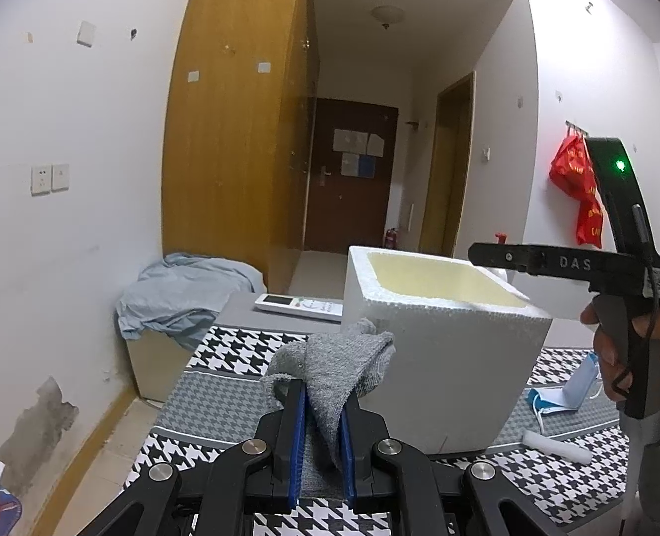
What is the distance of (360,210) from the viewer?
3.97 metres

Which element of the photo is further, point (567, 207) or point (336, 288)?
point (336, 288)

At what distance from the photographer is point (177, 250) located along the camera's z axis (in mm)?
1472

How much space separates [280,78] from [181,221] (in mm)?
863

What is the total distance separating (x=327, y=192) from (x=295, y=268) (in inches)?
51.59

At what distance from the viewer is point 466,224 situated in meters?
2.04

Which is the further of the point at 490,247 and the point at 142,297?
the point at 142,297

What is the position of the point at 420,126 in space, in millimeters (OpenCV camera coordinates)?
(1035, -1660, 3160)

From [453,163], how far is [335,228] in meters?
1.84

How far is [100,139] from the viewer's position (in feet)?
2.69

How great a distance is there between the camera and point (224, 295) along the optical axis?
45.55 inches

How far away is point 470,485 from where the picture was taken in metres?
0.06

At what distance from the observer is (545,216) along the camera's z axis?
1.31 metres

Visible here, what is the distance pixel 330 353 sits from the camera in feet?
0.39

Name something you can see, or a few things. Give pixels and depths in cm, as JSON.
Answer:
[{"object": "remote", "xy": [298, 306], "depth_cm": 54.2}, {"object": "wooden wardrobe", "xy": [229, 162], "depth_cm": 135.2}, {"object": "counter", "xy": [229, 400], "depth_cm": 30.7}, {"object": "foam box", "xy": [447, 361], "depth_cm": 21.9}, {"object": "grey sock", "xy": [338, 366], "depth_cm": 11.1}, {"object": "face mask", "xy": [566, 395], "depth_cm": 32.9}]

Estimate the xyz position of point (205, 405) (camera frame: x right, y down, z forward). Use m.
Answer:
(-0.138, 0.149, 0.293)

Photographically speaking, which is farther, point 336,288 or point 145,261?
point 336,288

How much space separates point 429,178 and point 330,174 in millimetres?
1432
